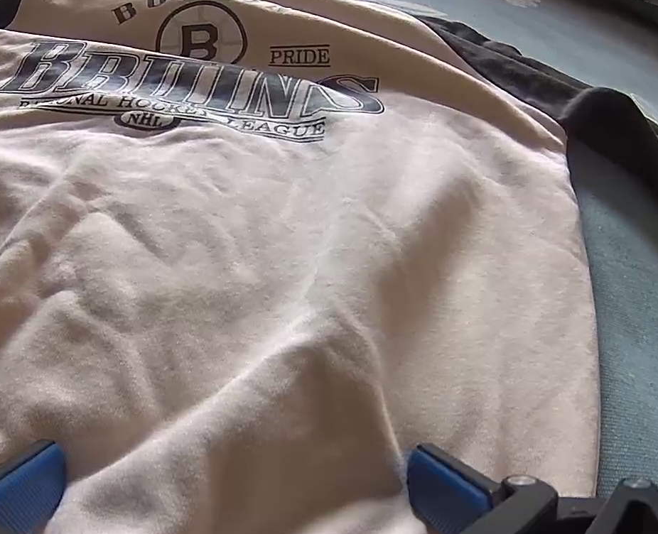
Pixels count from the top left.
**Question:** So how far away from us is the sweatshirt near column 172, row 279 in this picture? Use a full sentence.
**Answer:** Looking through the camera, the sweatshirt near column 172, row 279 is about 0.179 metres away.

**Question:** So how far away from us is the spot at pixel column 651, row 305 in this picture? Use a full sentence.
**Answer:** Looking through the camera, the spot at pixel column 651, row 305 is about 0.224 metres away.

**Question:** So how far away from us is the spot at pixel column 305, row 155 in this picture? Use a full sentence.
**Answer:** Looking through the camera, the spot at pixel column 305, row 155 is about 0.248 metres away.

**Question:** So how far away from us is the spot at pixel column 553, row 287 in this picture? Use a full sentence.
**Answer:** Looking through the camera, the spot at pixel column 553, row 287 is about 0.206 metres away.

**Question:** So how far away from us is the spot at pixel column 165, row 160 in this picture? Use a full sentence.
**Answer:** Looking through the camera, the spot at pixel column 165, row 160 is about 0.227 metres away.

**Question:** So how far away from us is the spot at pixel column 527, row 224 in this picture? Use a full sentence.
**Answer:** Looking through the camera, the spot at pixel column 527, row 224 is about 0.232 metres away.

